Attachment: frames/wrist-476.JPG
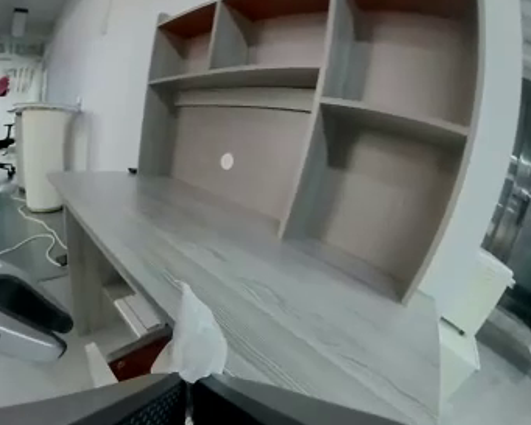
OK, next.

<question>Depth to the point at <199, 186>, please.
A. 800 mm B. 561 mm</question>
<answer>A</answer>
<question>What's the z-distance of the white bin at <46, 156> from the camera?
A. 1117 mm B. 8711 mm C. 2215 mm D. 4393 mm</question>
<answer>A</answer>
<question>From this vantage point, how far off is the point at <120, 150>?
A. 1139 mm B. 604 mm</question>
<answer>A</answer>
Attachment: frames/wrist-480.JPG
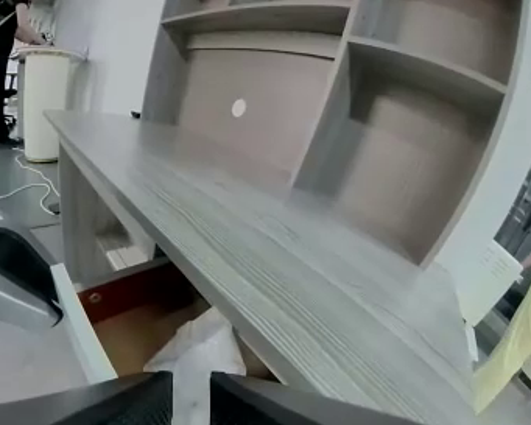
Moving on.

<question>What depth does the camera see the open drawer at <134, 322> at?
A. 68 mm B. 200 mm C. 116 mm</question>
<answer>B</answer>
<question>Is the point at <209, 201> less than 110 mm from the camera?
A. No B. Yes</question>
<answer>A</answer>
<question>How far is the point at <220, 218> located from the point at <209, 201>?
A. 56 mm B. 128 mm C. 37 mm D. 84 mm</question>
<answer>C</answer>
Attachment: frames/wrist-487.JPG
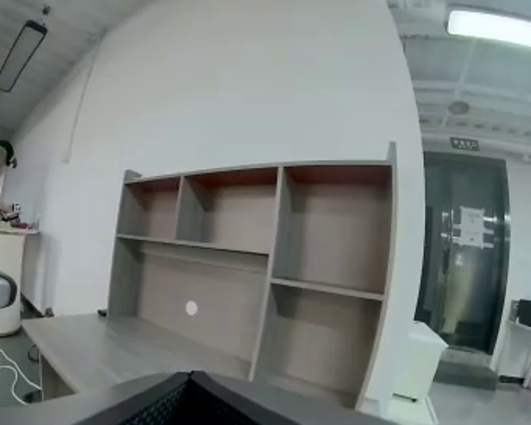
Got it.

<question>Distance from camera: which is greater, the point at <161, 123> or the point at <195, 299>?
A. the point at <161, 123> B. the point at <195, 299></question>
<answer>A</answer>
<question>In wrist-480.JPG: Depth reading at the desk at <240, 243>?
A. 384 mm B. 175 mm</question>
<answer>B</answer>
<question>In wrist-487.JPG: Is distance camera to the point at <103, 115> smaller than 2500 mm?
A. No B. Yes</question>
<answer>B</answer>
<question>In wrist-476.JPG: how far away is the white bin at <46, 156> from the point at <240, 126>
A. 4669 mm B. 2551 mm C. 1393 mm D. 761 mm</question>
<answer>C</answer>
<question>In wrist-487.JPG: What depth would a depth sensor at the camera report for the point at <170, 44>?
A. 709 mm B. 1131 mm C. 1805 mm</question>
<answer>B</answer>
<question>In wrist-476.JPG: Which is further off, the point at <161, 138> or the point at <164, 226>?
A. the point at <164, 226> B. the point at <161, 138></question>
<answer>B</answer>
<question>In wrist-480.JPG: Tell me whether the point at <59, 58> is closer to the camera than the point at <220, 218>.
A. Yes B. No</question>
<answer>B</answer>
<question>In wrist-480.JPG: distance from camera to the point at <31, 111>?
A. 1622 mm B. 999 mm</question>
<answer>B</answer>
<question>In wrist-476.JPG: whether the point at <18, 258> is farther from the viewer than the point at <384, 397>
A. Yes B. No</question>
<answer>A</answer>
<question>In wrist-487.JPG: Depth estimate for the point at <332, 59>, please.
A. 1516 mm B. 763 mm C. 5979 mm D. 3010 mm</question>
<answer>B</answer>
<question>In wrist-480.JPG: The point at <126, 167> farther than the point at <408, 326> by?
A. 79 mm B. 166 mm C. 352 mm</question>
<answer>A</answer>
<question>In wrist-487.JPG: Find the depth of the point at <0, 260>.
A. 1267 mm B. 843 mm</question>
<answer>B</answer>
